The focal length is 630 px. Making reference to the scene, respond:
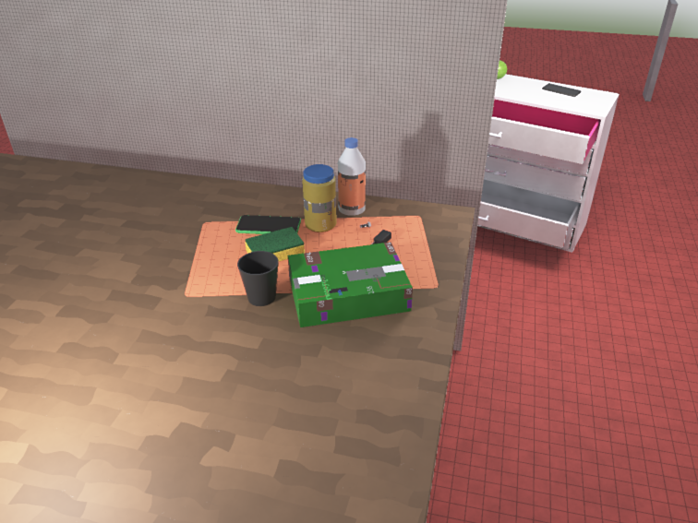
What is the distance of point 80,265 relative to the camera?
1.386m

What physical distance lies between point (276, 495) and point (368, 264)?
508 millimetres

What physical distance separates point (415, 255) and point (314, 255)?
241 mm

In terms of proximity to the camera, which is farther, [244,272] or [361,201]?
[361,201]

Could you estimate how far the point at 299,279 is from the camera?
1.239m

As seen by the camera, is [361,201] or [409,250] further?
[361,201]

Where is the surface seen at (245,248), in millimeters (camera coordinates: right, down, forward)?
(-234, -29, 1431)

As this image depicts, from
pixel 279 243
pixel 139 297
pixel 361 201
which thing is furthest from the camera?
pixel 361 201

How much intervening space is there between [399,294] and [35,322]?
708 mm

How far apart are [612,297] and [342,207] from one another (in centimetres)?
139.6

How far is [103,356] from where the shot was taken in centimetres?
115.8

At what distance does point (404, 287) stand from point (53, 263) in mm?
777

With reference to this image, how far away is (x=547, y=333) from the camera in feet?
7.476

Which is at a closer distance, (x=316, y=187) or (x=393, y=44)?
(x=316, y=187)

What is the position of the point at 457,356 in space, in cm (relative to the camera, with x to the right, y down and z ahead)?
(37.5, 32.8, 218.9)

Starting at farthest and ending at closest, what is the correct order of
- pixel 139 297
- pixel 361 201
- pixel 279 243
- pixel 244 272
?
pixel 361 201 → pixel 279 243 → pixel 139 297 → pixel 244 272

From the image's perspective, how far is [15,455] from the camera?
985 millimetres

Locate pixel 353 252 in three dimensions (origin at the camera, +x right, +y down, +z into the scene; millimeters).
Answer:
(9, -19, 1311)

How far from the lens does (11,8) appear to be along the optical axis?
1853 mm

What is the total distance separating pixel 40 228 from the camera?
1.507 m

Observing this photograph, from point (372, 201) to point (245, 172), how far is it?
0.567 m

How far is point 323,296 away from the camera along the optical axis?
1.195 m

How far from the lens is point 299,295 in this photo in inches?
47.15
